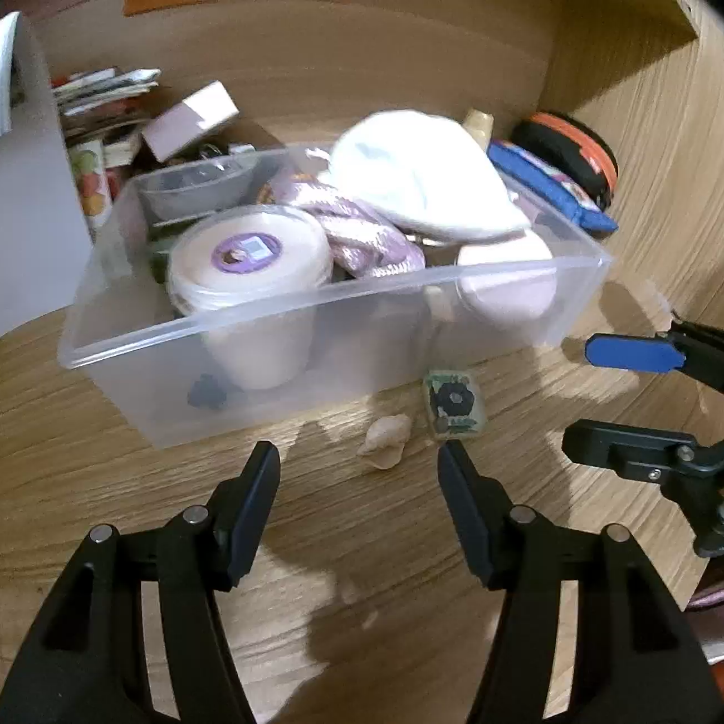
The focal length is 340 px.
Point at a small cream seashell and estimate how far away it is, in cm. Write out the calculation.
Pixel: (389, 433)
Edges: (367, 430), (403, 447)
Size in the image = √((403 - 367)² + (447 - 430)²) = 40 px
Physical size ≈ 1.8 cm
Depth = focal length · physical size / size in the image = 340 · 1.8 / 40 = 15.3 cm
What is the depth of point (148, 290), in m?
0.18
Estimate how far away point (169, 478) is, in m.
0.13
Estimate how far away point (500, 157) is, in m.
0.34
